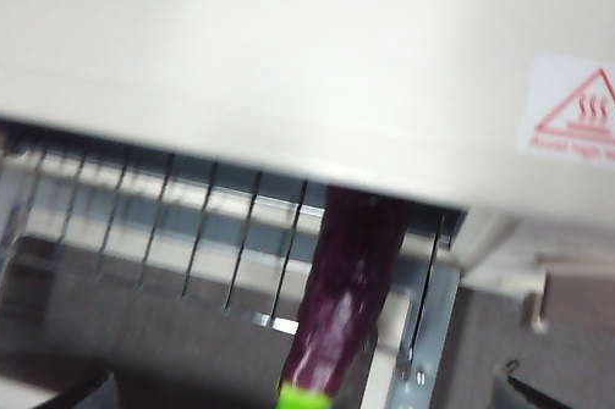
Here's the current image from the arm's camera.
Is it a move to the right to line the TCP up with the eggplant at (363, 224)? Yep.
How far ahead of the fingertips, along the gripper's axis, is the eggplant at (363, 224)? 0.10 m.
